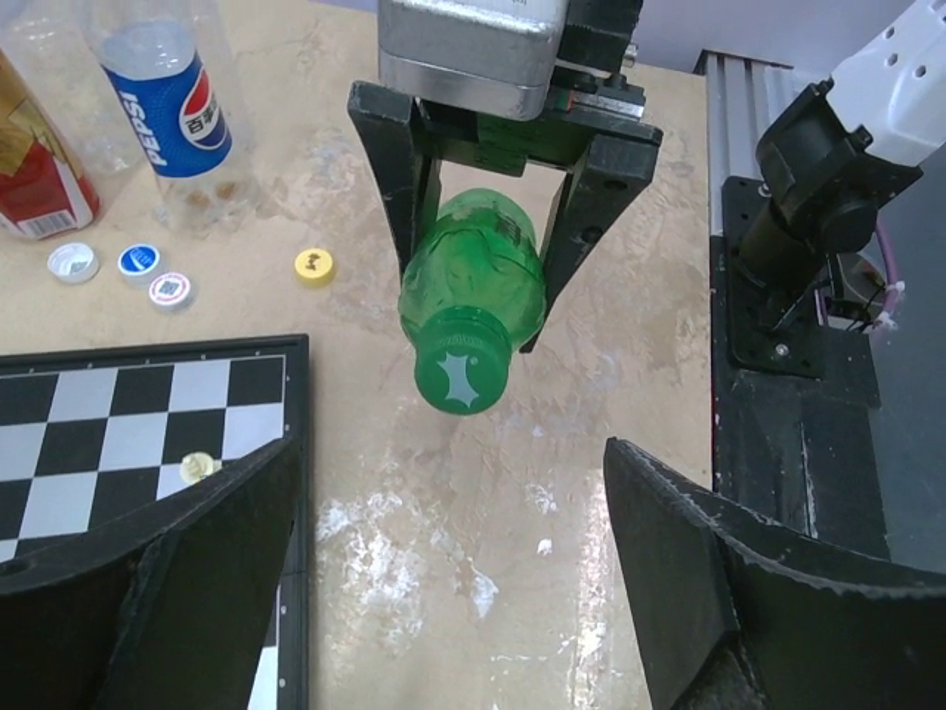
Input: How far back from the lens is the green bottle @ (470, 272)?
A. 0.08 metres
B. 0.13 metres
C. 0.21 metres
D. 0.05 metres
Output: C. 0.21 metres
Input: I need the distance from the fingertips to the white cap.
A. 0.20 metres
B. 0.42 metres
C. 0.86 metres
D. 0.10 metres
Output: B. 0.42 metres
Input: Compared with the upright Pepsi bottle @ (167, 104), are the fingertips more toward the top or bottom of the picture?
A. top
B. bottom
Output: B. bottom
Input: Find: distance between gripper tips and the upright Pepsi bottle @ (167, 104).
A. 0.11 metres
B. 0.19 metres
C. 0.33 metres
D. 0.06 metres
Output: C. 0.33 metres
